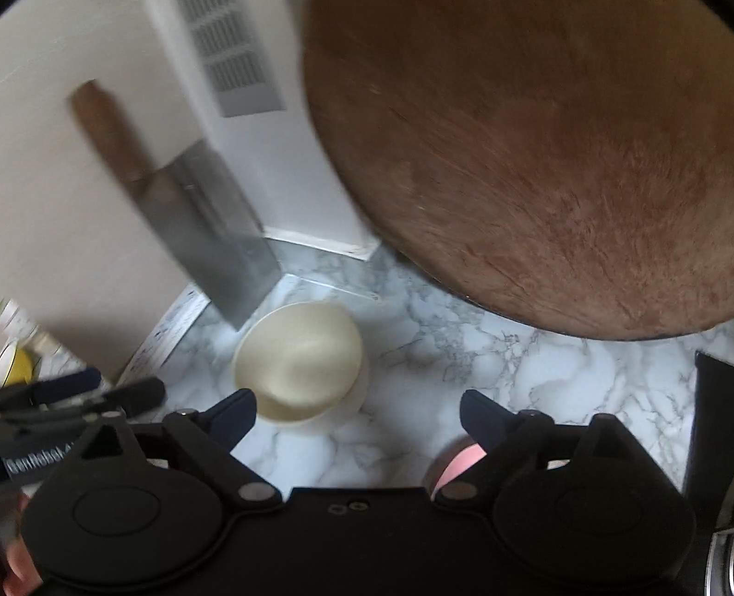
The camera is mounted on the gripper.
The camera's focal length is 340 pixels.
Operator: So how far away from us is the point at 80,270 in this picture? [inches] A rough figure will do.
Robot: It's roughly 8 in from the lens.
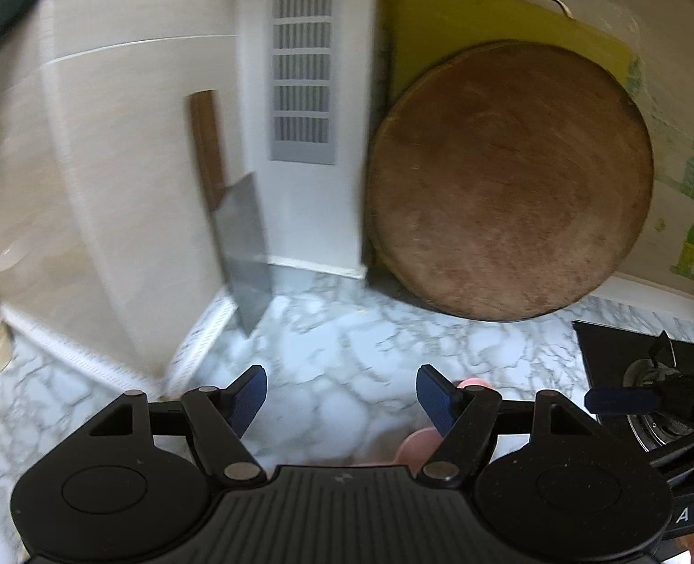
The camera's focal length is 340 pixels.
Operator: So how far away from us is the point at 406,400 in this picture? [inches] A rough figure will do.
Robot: It's roughly 14 in from the lens.
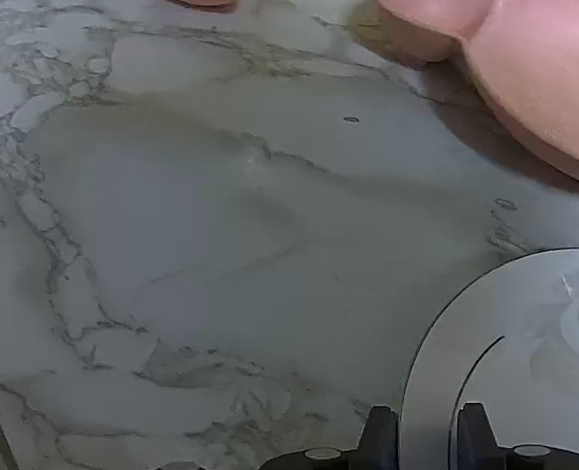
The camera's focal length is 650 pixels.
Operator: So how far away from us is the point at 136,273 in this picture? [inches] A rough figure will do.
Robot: It's roughly 8 in from the lens.
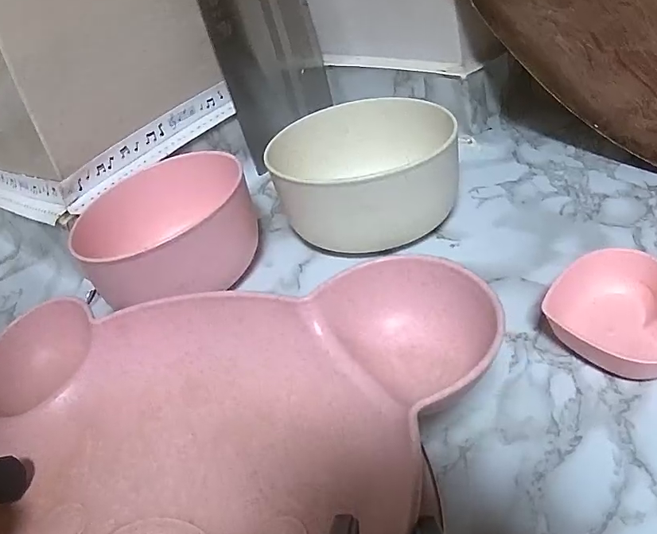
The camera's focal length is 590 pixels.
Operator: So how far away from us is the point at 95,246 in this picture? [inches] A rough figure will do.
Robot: It's roughly 14 in from the lens.
